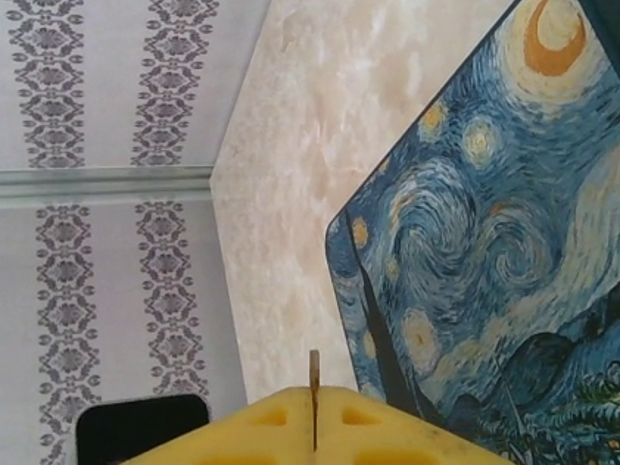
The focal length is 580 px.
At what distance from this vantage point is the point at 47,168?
799 mm

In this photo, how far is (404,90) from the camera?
13.50 inches

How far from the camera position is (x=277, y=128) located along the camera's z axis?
0.556m

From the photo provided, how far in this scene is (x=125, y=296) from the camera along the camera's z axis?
31.38 inches

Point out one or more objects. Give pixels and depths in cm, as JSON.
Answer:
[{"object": "rectangular blue Starry Night box", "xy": [535, 325], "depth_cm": 15.5}]

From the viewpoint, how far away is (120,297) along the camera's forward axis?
793mm

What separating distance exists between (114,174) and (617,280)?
79.6 cm

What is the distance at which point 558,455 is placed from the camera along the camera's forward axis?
5.92 inches

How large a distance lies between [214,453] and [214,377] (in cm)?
73.3

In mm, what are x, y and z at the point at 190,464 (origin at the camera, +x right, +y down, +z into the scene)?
(-14, 28, 71)

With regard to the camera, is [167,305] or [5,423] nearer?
[5,423]

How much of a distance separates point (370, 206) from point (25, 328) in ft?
2.131

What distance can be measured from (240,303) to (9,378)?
29.3 centimetres

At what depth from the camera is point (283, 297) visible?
1.874ft

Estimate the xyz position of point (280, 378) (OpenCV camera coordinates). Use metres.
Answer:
(-0.030, 0.148, 0.597)

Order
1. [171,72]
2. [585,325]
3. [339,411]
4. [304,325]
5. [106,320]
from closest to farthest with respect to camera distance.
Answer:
[339,411] < [585,325] < [304,325] < [171,72] < [106,320]

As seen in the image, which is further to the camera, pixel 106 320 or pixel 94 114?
pixel 106 320

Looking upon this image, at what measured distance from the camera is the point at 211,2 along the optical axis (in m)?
0.587
